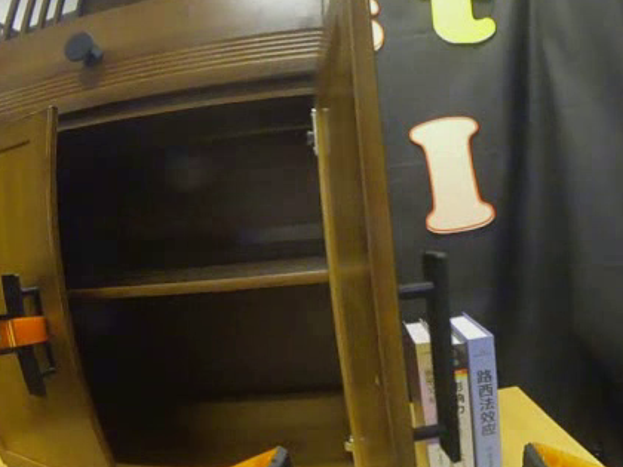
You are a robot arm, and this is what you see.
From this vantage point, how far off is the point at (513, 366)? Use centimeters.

107.2 centimeters

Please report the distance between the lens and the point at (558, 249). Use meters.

0.961 meters

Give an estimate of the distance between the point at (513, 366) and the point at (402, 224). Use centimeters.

49.9 centimeters

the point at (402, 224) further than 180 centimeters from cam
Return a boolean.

False

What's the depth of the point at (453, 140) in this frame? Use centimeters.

108.3 centimeters

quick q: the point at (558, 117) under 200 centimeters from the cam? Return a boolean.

True

